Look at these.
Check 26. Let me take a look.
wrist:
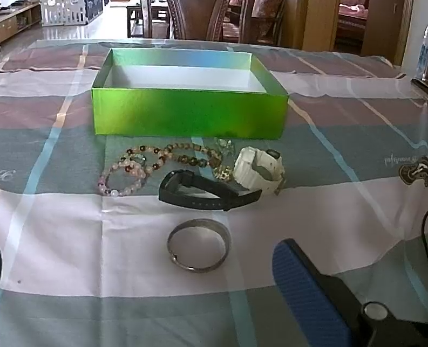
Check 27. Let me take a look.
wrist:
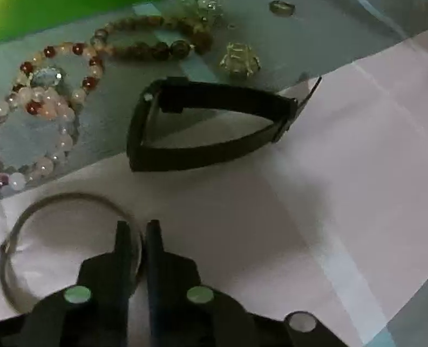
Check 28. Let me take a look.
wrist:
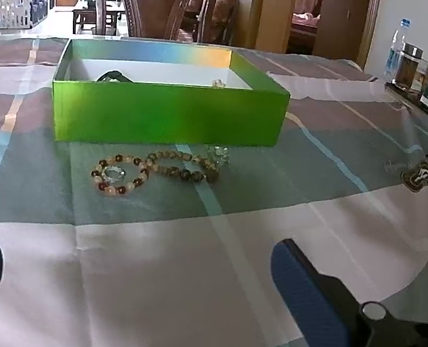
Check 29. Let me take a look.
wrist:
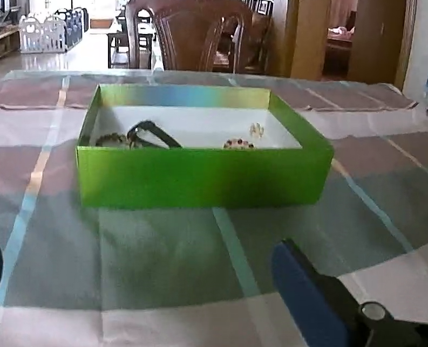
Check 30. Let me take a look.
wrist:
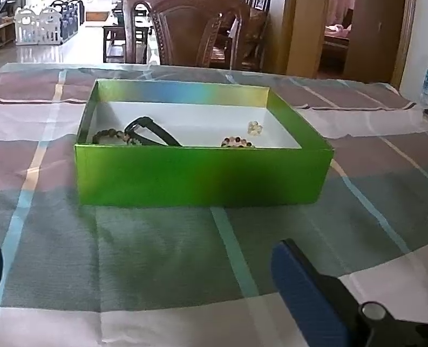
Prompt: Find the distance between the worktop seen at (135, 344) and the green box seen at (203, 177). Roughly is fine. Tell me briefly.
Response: ~0.18 m

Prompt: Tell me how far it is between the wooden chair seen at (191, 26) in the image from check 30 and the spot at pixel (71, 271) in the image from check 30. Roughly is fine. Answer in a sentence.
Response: I'd say 1.01 m.

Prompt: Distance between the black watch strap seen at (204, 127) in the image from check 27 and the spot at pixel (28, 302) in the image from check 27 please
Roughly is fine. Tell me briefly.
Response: Looks like 0.11 m.

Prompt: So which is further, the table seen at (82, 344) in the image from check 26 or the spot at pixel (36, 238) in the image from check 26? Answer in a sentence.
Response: The spot at pixel (36, 238) in the image from check 26 lies farther out.

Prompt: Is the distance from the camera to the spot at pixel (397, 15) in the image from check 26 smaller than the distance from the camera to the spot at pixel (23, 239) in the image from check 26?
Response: No.

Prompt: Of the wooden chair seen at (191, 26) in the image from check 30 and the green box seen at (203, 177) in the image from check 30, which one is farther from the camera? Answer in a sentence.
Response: I think the wooden chair.

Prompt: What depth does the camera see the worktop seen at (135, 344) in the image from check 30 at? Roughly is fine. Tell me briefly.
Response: Somewhere near 0.21 m.

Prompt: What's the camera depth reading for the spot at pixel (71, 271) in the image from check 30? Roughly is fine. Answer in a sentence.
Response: The camera is 0.25 m from the spot at pixel (71, 271) in the image from check 30.

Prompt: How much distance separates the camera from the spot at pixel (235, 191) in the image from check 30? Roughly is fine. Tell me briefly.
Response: Maybe 0.35 m.

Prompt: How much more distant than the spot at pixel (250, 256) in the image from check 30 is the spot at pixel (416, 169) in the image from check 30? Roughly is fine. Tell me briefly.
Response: Looks like 0.21 m.

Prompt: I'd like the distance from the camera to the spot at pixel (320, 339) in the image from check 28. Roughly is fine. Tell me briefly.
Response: Around 0.08 m.

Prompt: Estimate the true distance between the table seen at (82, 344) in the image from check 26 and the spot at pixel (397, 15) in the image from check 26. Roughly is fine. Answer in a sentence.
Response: The distance is about 3.55 m.

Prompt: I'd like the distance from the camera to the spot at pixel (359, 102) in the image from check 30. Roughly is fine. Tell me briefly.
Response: Maybe 0.80 m.

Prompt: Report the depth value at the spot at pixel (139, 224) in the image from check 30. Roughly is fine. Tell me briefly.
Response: 0.31 m or so.

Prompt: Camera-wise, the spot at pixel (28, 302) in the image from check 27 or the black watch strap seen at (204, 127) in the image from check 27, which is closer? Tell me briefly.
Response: The spot at pixel (28, 302) in the image from check 27.

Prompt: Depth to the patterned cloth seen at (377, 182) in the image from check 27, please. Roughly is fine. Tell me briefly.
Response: Estimated at 0.16 m.

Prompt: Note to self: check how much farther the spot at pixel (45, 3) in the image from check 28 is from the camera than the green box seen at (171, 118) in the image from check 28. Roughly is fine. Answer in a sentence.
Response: That's about 3.95 m.

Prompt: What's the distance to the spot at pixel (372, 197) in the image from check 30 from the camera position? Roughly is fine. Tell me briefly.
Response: 0.42 m or so.

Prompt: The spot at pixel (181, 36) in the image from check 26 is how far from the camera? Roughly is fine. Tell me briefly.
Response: About 1.19 m.

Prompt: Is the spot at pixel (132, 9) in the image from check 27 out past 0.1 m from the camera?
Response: Yes.

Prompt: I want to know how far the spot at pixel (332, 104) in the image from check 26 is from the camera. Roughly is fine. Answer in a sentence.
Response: That's 0.64 m.

